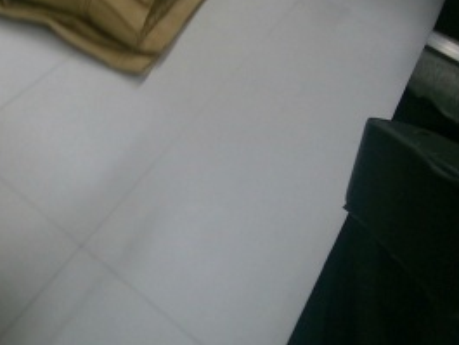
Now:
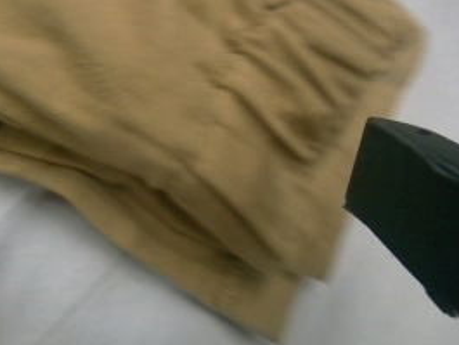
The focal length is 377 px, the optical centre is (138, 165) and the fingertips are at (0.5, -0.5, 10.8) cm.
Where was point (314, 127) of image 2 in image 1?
out of view
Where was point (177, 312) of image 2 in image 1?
[98, 71]
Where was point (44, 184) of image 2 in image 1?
[36, 17]
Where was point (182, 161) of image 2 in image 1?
out of view
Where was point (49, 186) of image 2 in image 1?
[39, 20]
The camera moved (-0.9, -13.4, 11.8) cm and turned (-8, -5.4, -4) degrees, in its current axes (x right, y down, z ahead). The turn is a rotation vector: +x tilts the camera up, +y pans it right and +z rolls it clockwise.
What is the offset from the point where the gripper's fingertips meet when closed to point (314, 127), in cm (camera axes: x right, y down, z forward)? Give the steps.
Match in image 1: out of view, so can't triangulate
Depth ≈ 9.7 cm
Right of the camera = (x − centre x) × depth / focal length = (314 − 138) × 9.7 / 377 = 4.5 cm
Down from the camera = (y − centre y) × depth / focal length = (127 − 165) × 9.7 / 377 = -1.0 cm
Offset = (right, down, depth) − fingertips = (4.5, -1.0, 9.7) − (0.5, -0.5, 10.8) = (4.0, -0.5, -1.1) cm
Between the fingers? maybe
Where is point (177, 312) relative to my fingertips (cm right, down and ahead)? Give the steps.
Match in image 1: (98, 71)
Lens distortion: small
Without the rotation = (98, 71) rotated by (8, 5.4, 4) degrees = (141, 12)
Shift in y = 12 − 312 = -300 px
Pixels from centre = 12 − 165 = -153 px
Depth = (focal length × move down − pixels from centre × move ahead) / shift = (377 × (-13.4) − (-153) × 11.8) / (-300) = (-5051.8 − (-1805.4)) / (-300) = -3246.4 / (-300) = 10.8 cm
Right of the camera = (x − centre x) × depth / focal length = (177 − 138) × 10.8 / 377 = 1.1 cm
Down from the camera = (y − centre y) × depth / focal length = (312 − 165) × 10.8 / 377 = 4.2 cm
Offset = (right, down, depth) − fingertips = (1.1, 4.2, 10.8) − (0.5, -0.5, 10.8) = (0.6, 4.7, 0.0) cm
Between the fingers? no
